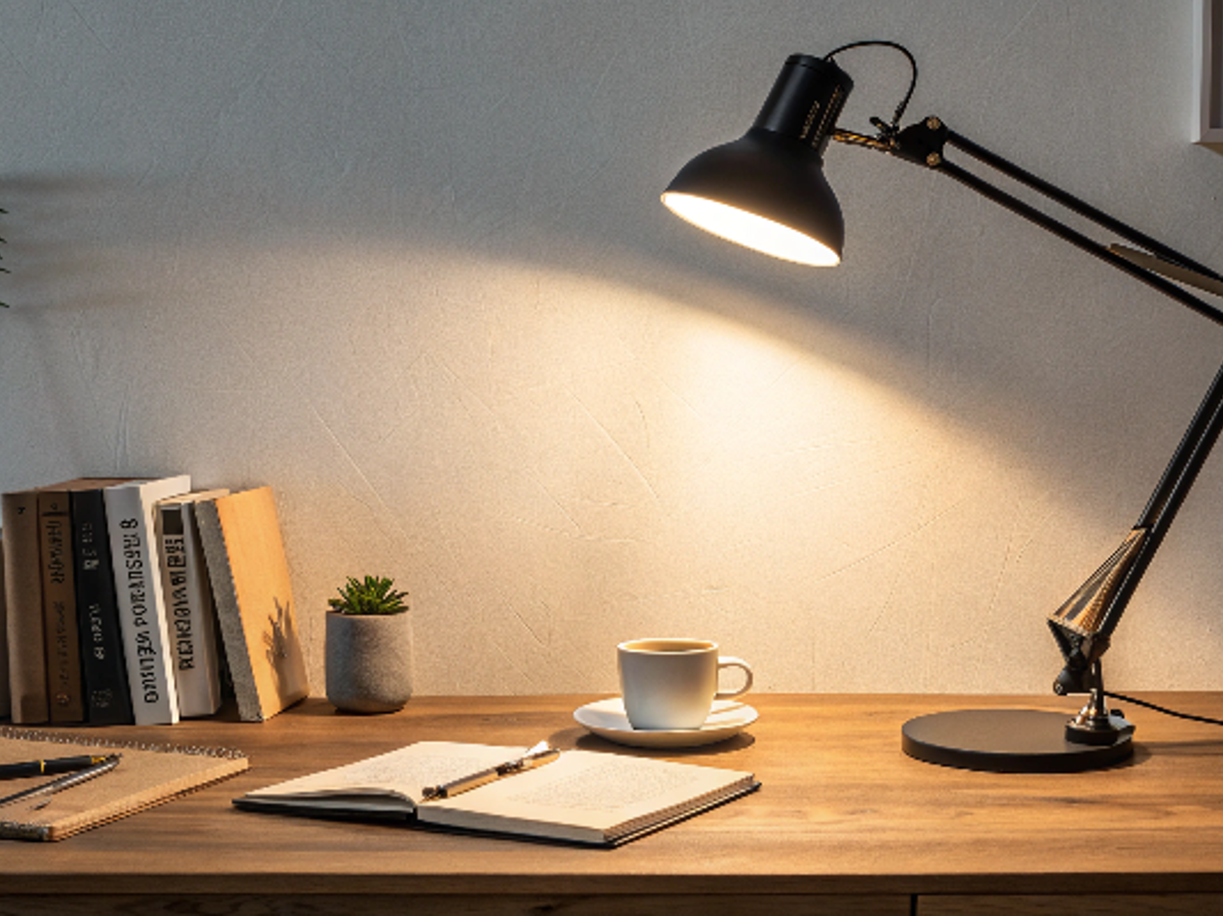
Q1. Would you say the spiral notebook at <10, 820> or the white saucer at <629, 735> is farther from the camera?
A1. The white saucer is further away.

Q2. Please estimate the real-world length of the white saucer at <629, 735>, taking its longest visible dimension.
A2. Estimated 0.14 m.

